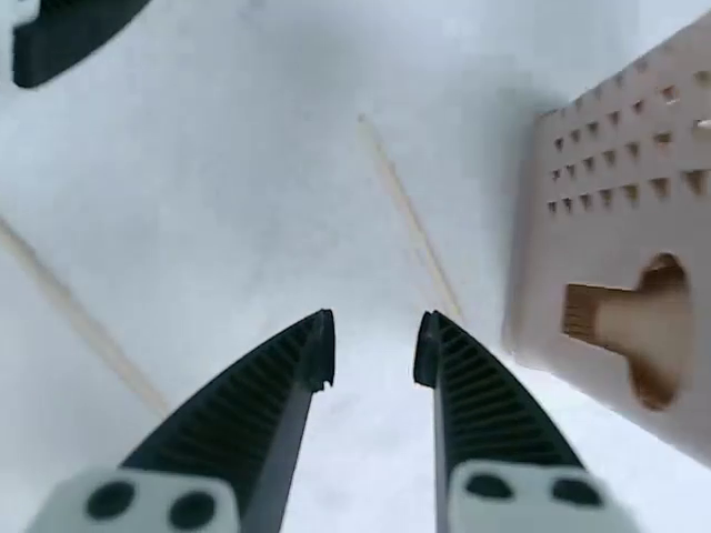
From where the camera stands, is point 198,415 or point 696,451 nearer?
point 198,415

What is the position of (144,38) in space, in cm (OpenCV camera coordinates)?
(-10.3, -11.2, 25.7)

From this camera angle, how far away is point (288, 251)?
0.875 ft

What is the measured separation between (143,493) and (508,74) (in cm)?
28.5

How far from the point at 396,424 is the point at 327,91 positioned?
7.28 inches

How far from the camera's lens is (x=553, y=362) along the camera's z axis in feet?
0.741

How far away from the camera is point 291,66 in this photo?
0.891 feet

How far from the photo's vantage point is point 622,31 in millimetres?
303

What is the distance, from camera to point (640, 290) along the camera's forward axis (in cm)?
17.1

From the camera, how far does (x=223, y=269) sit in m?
0.260

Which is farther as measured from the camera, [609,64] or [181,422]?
[609,64]

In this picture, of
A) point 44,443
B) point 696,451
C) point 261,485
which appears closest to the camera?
point 261,485

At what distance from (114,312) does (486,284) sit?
195 mm

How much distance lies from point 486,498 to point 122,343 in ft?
0.718

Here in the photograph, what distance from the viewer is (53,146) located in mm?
246

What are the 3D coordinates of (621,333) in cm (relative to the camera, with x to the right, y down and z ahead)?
(9.6, 2.6, 17.8)

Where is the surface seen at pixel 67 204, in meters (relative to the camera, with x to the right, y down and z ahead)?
(-0.137, -0.026, 0.246)

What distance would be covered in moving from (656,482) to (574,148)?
21.5cm

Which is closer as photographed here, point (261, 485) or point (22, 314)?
point (261, 485)

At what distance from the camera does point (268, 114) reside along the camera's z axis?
26.9 cm

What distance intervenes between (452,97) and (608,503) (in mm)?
249

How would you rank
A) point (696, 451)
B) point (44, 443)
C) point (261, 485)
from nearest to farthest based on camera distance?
point (261, 485)
point (696, 451)
point (44, 443)

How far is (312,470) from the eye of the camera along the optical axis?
26.6 cm
